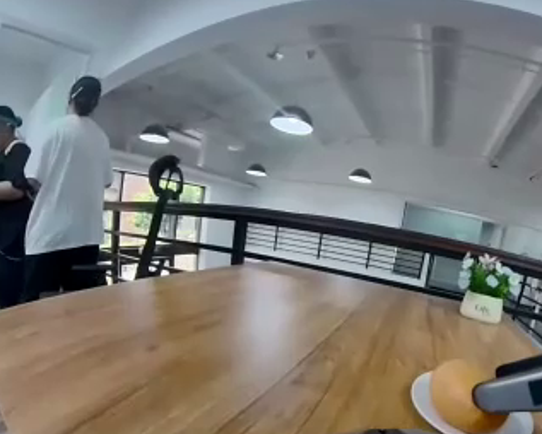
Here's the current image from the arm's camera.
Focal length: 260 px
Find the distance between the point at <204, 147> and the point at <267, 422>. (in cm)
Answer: Approx. 657.8 cm.
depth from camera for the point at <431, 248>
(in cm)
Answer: Approx. 85.6 cm.
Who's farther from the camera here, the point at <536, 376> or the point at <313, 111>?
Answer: The point at <313, 111>.
